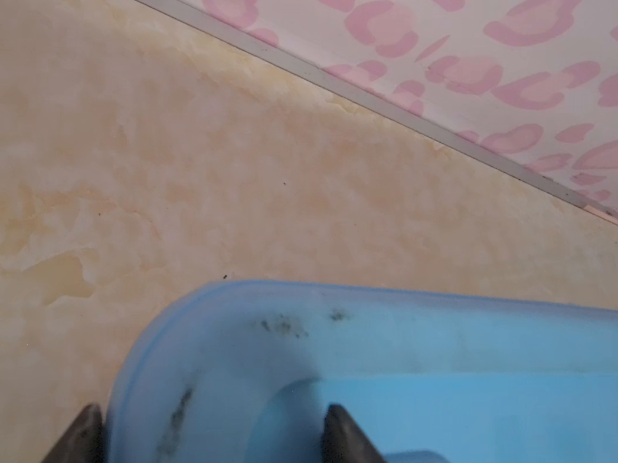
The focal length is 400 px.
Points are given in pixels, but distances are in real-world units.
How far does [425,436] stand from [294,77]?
31.7 cm

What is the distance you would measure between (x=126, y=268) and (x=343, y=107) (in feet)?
0.85

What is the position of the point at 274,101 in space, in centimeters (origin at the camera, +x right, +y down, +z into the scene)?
(-3.3, -11.0, 35.6)

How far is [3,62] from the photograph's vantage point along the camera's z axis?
222 mm

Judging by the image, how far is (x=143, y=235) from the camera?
259 millimetres

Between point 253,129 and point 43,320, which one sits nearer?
point 43,320

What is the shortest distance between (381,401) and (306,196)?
0.817 ft

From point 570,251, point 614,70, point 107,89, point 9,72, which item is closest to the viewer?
point 9,72

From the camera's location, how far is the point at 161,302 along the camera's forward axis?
0.843 ft

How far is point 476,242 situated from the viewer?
473 millimetres

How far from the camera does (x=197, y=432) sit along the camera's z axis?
7.9 centimetres

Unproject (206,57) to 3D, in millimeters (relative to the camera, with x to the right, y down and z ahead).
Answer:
(-88, -140, 322)

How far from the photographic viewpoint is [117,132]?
0.26 m

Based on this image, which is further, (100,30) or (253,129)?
(253,129)

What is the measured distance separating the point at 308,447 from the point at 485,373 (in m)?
0.06

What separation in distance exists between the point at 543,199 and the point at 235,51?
426 millimetres

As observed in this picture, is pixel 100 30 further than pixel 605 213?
No

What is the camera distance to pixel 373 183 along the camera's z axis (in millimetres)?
405

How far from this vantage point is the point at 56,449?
2.82 inches

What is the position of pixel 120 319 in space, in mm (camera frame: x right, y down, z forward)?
(-121, 54, 238)

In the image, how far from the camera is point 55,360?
211 millimetres

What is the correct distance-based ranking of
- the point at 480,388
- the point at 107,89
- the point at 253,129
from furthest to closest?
the point at 253,129 → the point at 107,89 → the point at 480,388

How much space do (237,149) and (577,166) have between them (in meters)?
0.48
